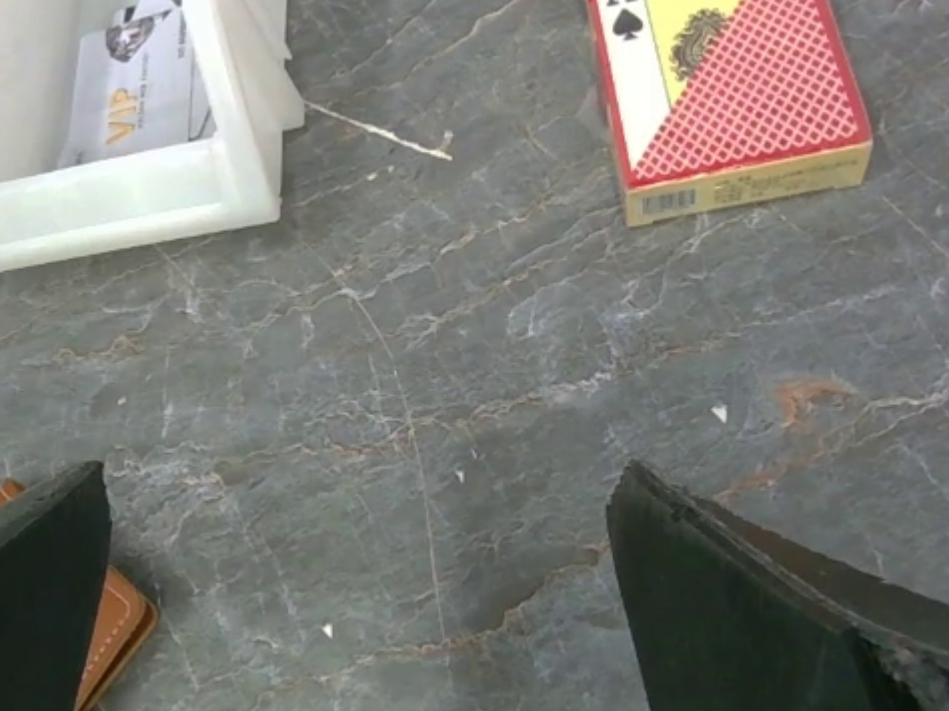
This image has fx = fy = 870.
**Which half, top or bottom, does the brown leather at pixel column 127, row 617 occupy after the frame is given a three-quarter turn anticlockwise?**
top

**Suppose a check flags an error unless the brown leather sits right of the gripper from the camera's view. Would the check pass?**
no

